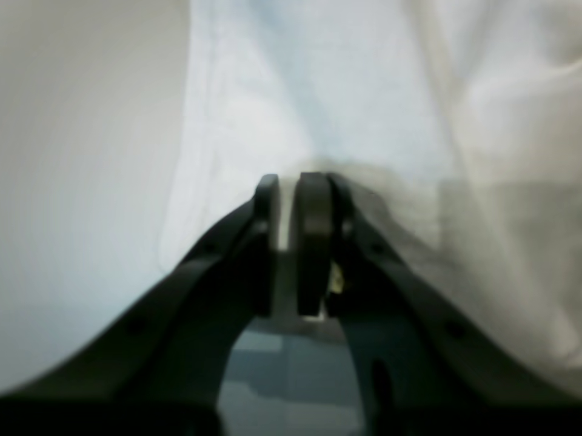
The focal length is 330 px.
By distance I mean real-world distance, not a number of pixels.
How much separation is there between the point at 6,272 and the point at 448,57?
18.5 centimetres

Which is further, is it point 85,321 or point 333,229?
point 85,321

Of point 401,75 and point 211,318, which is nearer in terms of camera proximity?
point 211,318

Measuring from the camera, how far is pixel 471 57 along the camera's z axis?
0.111m

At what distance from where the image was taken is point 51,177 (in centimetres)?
12.7

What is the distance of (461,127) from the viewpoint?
0.116 meters

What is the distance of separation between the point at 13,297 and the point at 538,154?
0.208 metres

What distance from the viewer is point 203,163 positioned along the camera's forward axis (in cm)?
12.6

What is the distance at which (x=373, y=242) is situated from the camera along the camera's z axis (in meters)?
0.089

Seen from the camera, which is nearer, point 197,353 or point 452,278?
point 197,353

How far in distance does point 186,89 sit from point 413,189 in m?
0.091

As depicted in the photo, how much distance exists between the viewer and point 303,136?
0.124 m

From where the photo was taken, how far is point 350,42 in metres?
0.114

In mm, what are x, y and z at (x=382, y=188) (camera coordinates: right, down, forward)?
(35, -11, 124)

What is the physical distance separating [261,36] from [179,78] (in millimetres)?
33

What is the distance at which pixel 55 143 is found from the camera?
0.126 meters

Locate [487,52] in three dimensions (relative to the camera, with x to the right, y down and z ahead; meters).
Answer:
(0.067, -0.057, 0.110)

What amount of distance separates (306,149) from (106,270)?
0.089 meters

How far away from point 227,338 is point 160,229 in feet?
0.183

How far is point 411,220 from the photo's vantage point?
0.123m

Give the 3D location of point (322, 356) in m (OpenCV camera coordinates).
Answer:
(0.012, 0.053, 0.125)
